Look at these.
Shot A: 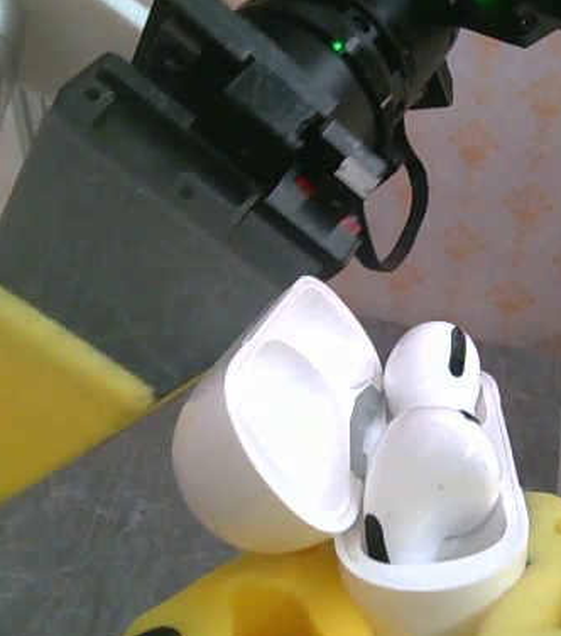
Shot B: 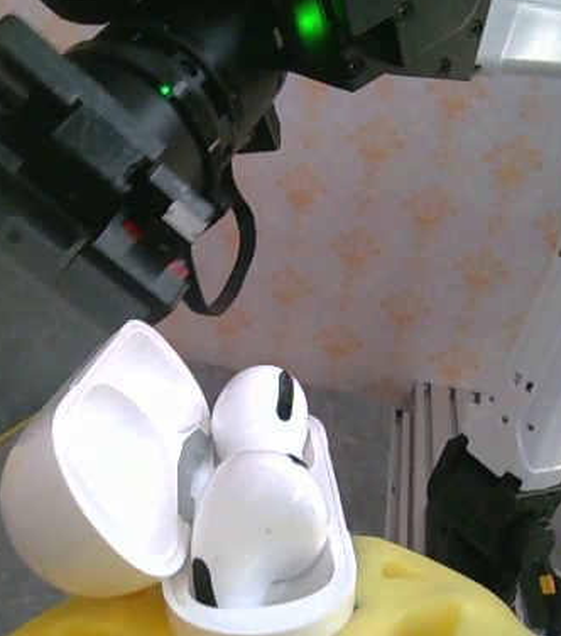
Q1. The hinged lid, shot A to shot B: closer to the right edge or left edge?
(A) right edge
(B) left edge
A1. (B) left edge

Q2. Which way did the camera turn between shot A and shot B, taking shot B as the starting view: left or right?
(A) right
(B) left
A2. (B) left

